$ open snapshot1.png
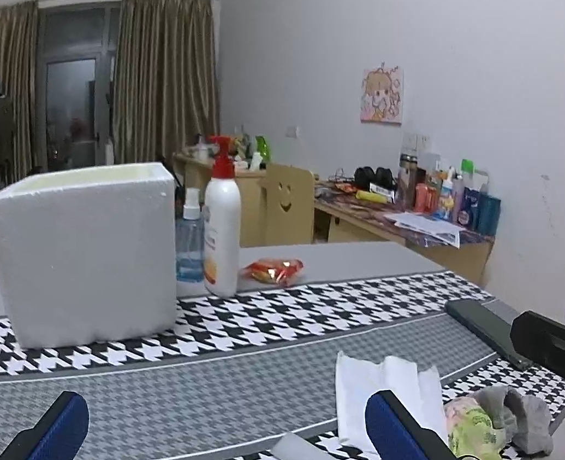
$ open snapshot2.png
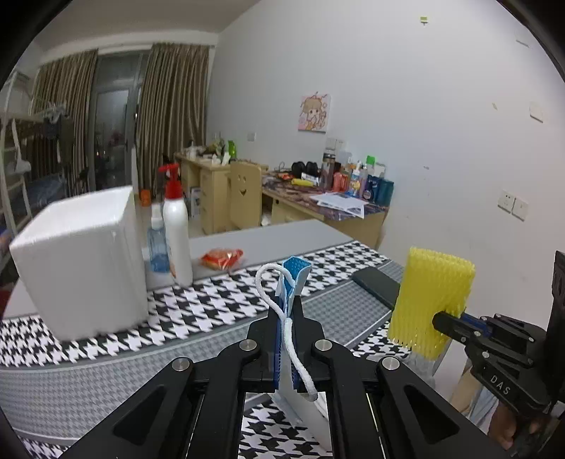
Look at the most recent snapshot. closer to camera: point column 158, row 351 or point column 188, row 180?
point column 158, row 351
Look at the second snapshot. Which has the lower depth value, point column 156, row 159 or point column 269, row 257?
point column 269, row 257
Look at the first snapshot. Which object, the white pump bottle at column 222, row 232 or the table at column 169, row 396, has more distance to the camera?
the white pump bottle
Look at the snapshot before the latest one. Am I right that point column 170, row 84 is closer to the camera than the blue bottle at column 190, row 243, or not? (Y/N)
N
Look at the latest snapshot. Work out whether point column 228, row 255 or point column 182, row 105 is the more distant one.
point column 182, row 105
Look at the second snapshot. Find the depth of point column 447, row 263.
5.4 in
